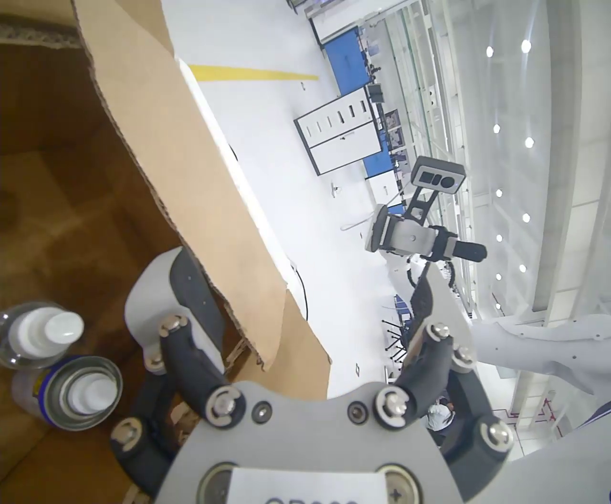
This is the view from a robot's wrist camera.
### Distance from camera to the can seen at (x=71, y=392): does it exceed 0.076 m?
Yes.

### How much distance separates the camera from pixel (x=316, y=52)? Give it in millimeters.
4942 mm.

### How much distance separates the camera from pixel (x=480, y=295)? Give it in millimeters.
7293 mm.

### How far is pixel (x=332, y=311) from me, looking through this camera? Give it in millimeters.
2558 mm.

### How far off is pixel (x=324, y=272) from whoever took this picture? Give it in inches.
103.1 in.

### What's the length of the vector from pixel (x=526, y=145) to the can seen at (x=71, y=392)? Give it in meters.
8.021 m.

